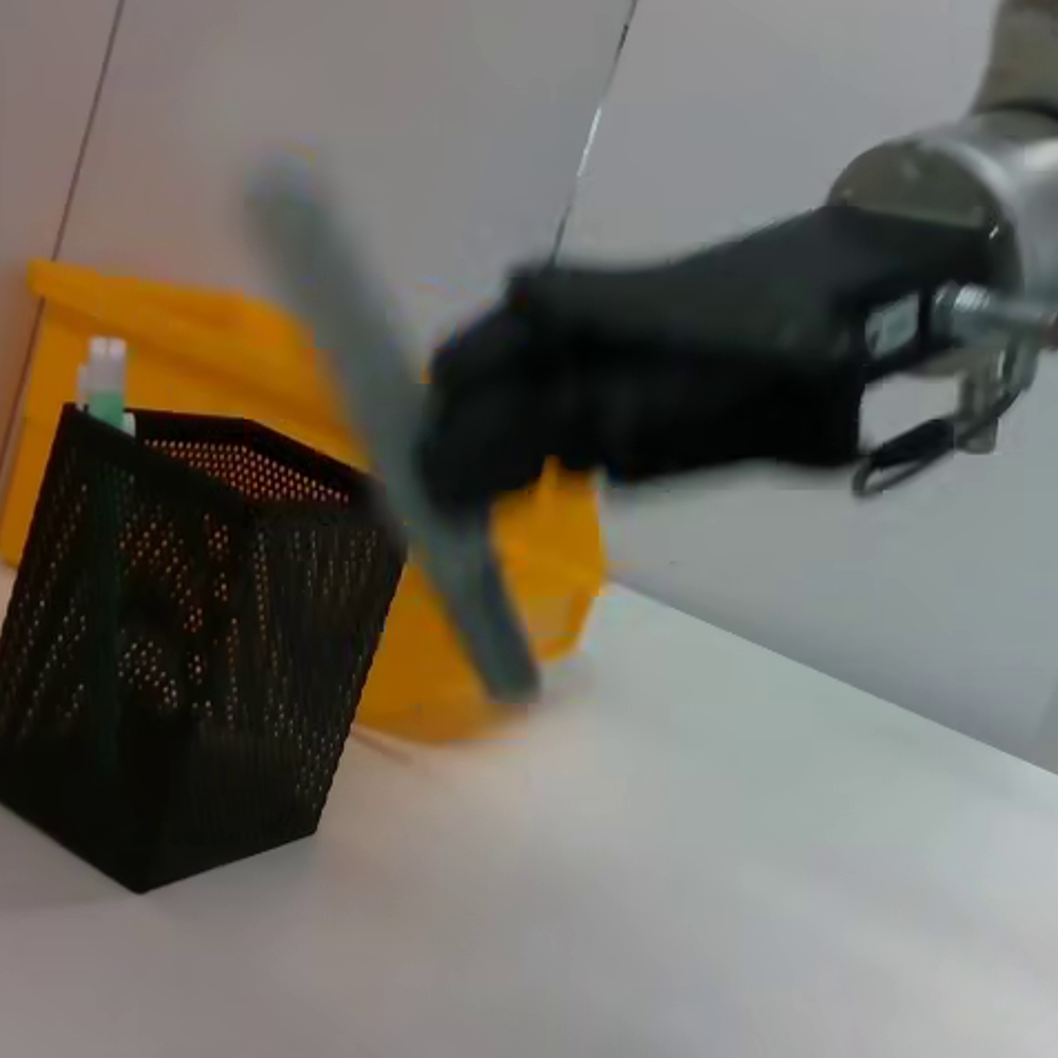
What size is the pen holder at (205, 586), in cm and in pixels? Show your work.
Actual span ≈ 14.1 cm
Edge pixels: (114, 877), (253, 423)
Apparent span = √((253 − 114)² + (877 − 423)²) = 475 px
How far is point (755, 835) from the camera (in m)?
0.54
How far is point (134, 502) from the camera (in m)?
0.35
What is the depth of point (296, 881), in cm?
38.5
